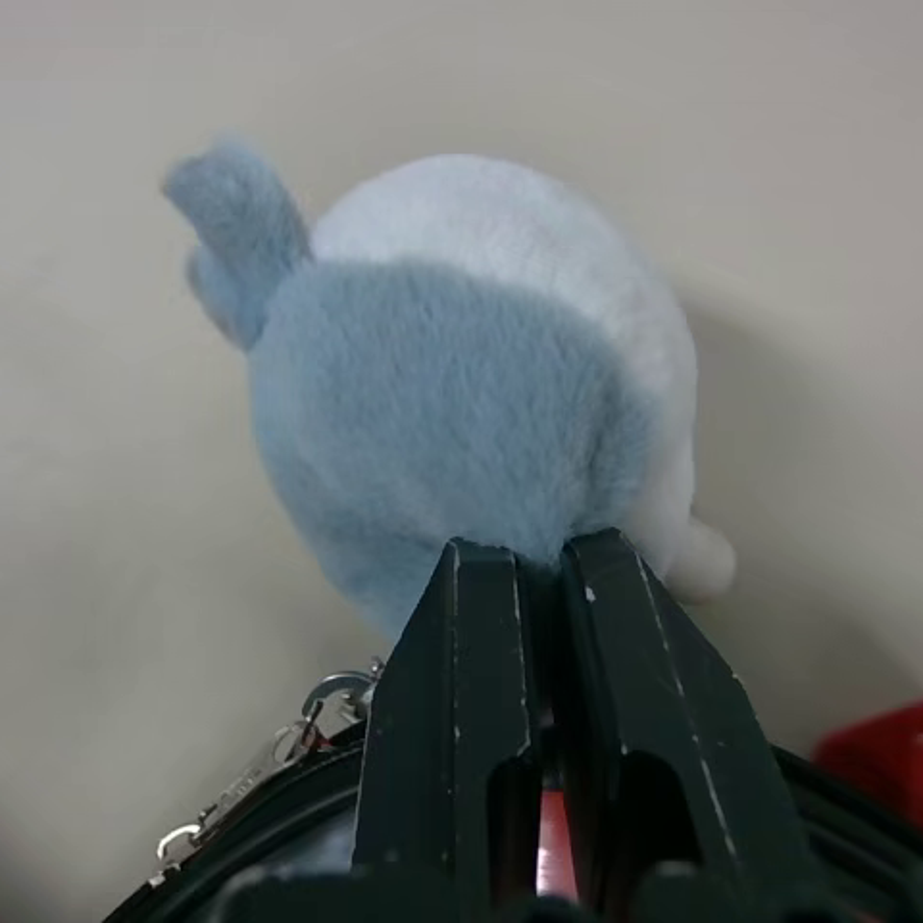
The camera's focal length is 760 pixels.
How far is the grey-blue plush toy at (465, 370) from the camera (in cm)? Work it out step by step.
Physical size ≈ 5.6 cm
Edge pixels: (254, 411), (688, 327)
Size in pixels = √((688 - 254)² + (411 - 327)²) = 442 px
Distance from the camera = focal length × physical size / size in pixels = 760 × 5.6 / 442 = 9.6 cm
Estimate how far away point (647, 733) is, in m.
0.062
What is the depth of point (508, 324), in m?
0.088
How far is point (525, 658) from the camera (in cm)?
6.9
